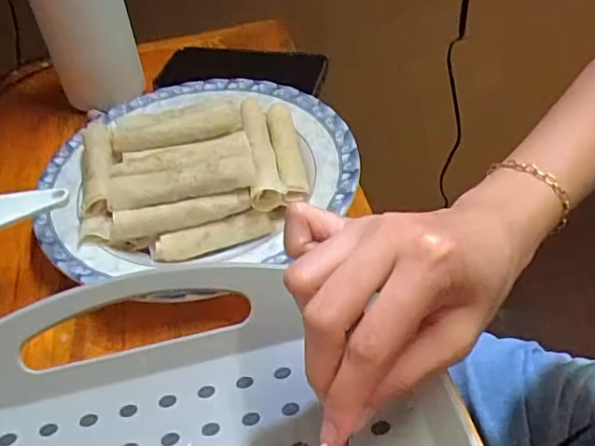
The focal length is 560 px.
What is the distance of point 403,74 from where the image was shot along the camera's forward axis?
0.807 m

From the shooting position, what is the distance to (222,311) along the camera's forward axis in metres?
0.324

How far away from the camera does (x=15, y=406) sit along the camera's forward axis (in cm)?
29.6

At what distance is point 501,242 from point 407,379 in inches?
3.03

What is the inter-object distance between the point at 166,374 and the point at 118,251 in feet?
0.319

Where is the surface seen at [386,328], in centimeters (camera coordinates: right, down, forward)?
(3.3, 3.9, 20.3)

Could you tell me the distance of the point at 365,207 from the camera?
1.332 ft

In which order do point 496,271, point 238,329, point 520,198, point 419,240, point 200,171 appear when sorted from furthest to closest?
point 200,171 > point 238,329 > point 520,198 > point 496,271 > point 419,240

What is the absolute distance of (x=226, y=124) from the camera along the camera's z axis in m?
0.397

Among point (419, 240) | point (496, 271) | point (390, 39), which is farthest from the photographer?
point (390, 39)

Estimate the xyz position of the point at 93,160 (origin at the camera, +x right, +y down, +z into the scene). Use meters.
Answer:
(-0.139, -0.042, 0.379)

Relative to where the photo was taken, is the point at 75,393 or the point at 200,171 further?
the point at 200,171

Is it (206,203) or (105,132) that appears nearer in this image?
(206,203)

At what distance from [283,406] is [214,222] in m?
0.128

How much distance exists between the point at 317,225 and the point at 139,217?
156 mm

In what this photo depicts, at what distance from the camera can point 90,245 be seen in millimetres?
354

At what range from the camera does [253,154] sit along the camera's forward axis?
0.373 m

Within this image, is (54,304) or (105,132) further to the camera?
(105,132)

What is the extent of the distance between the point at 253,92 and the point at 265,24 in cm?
17.4

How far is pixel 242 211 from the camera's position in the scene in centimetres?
36.1

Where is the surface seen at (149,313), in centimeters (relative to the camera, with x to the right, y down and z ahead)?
(-9.0, 5.5, 33.7)

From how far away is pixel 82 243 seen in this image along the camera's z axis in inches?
13.88

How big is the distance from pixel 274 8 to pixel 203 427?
0.521 meters
